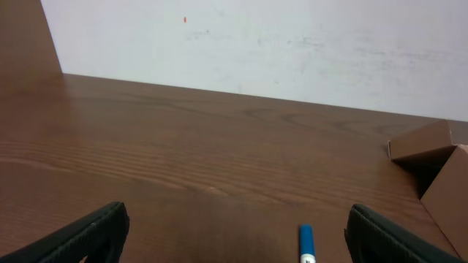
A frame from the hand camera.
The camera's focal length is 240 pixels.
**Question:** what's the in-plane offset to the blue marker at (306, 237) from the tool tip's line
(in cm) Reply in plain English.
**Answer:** You'd go 8.0 cm to the right and 15.3 cm down.

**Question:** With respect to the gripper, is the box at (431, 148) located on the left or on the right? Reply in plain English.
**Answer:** Hmm, right.

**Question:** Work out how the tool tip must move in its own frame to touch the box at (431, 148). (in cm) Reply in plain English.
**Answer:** Using the gripper's own axes, the move from the fingertips to the box at (431, 148) is 27.8 cm to the right, 9.5 cm down and 21.8 cm forward.

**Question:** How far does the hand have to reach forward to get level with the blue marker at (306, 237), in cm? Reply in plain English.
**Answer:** Around 11.7 cm to go.

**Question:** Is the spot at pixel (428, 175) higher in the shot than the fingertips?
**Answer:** Yes.

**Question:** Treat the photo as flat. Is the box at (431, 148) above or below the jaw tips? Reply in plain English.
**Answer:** The box at (431, 148) appears above the jaw tips in the photo.

